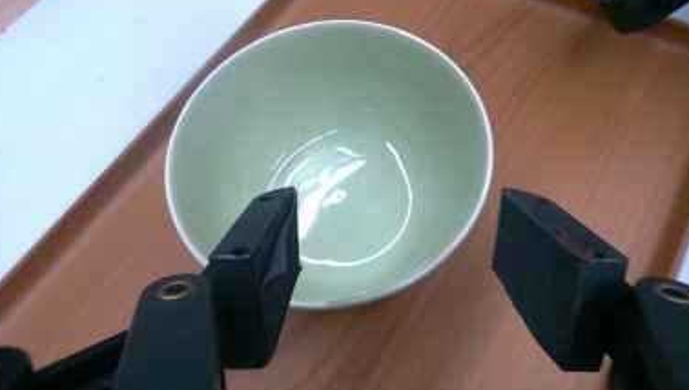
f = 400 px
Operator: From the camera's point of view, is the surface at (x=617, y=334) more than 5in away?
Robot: no
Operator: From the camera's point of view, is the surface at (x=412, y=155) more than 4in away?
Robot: yes
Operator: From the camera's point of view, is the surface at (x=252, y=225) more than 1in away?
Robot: yes
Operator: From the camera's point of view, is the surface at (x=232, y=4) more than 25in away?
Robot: no
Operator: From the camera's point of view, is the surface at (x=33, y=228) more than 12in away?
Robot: no
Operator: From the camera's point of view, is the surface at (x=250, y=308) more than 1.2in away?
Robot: yes
